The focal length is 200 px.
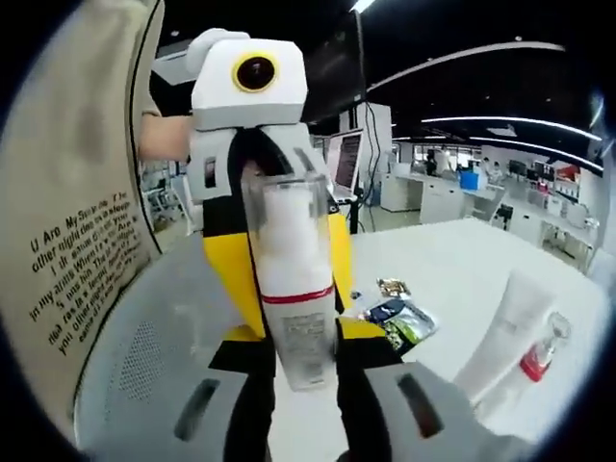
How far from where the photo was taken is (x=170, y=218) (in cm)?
329.4

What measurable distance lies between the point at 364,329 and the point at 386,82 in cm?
424.1

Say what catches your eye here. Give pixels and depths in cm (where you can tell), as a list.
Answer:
- small red-capped bottle [541,355]
- white desk [452,269]: 43.8 cm
- smaller foil packet [392,287]: 40.7 cm
- white tube [500,326]
- pump bottle [295,278]: 6.9 cm
- dark sachet [397,320]: 31.0 cm

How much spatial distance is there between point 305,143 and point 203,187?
0.074 m

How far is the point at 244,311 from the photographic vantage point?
0.271 ft

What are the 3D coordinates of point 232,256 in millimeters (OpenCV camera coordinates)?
(-32, 11, 84)

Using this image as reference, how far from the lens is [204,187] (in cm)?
9.8

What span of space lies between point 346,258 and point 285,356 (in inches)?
2.28

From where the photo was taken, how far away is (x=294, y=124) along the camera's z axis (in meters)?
0.133

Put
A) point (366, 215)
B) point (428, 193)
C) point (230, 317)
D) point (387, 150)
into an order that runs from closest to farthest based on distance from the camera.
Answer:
point (230, 317), point (428, 193), point (366, 215), point (387, 150)

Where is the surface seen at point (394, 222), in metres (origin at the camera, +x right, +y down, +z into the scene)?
(1.391, -0.123, 2.972)

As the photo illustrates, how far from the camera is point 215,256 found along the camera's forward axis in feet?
0.269

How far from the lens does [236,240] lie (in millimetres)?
85

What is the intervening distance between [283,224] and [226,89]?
0.092m

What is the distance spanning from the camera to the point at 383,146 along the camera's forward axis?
12.393 ft

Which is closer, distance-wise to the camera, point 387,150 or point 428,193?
point 428,193

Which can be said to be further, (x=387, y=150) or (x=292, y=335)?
(x=387, y=150)

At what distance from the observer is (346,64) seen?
0.444 m
